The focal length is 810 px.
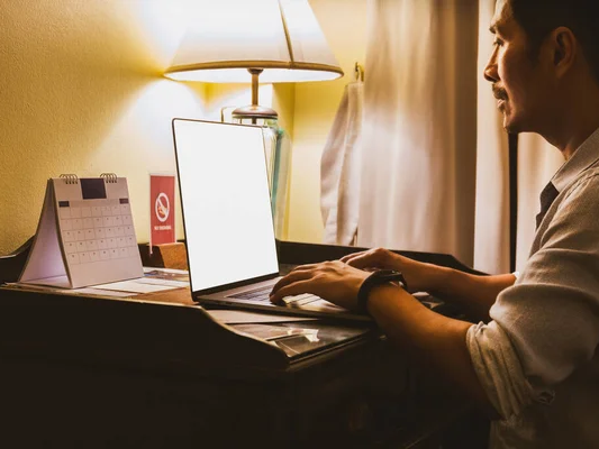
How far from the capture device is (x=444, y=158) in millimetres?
2006

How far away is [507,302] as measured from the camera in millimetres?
1025

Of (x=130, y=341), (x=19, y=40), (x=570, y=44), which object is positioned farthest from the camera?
(x=19, y=40)

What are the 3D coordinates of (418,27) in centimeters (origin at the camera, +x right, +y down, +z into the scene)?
(30, -49, 203)

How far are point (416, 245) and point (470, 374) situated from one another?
40.1 inches

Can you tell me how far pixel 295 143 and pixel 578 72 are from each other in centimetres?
122

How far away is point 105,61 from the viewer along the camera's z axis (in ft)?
5.47

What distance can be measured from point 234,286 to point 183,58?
59 centimetres

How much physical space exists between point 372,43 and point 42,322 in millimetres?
1322

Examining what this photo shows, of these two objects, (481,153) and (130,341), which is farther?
(481,153)

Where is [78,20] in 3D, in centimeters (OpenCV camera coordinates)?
(-43, -40, 159)

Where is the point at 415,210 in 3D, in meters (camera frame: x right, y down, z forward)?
(0.29, -0.04, 2.04)

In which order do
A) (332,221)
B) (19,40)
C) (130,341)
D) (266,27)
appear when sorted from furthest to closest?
1. (332,221)
2. (266,27)
3. (19,40)
4. (130,341)

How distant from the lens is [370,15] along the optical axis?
208 centimetres

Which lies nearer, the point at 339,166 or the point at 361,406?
the point at 361,406

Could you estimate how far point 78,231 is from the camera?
4.55 ft

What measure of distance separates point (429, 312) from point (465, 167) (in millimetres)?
959

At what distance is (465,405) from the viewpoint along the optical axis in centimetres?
150

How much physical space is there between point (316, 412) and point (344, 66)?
1.43 meters

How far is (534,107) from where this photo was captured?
125 cm

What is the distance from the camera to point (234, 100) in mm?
2075

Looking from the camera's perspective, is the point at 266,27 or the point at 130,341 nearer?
the point at 130,341

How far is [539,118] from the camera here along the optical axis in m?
1.26
